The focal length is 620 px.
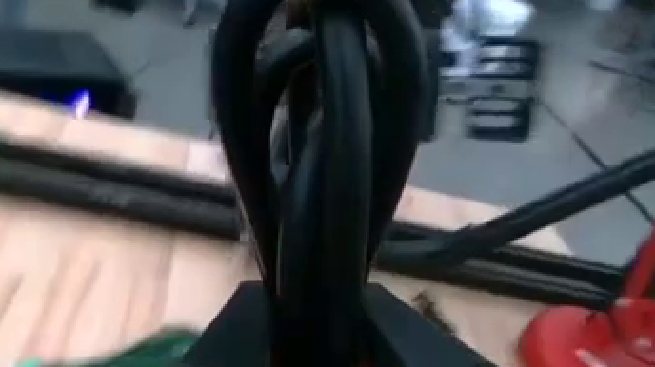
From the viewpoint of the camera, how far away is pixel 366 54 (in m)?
0.085

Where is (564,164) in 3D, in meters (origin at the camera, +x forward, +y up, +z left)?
(3.560, 0.100, -1.292)

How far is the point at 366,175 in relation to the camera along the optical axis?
8.3cm

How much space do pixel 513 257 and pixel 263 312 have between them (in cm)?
63.6

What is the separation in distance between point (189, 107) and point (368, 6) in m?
2.759

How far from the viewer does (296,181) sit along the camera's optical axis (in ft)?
0.281

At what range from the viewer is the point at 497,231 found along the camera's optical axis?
0.607m

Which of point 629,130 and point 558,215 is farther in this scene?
point 629,130

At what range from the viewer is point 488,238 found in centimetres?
60.9

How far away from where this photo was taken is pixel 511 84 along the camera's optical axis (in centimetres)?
35.4

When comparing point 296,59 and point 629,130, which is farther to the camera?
point 629,130

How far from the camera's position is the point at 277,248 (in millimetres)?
89

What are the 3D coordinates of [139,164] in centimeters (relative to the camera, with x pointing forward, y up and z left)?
(61.8, 1.9, 19.4)

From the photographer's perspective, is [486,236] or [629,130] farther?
[629,130]

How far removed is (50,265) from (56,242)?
0.031 m

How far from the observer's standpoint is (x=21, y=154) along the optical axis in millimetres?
565

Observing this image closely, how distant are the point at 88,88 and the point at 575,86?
415.5 centimetres
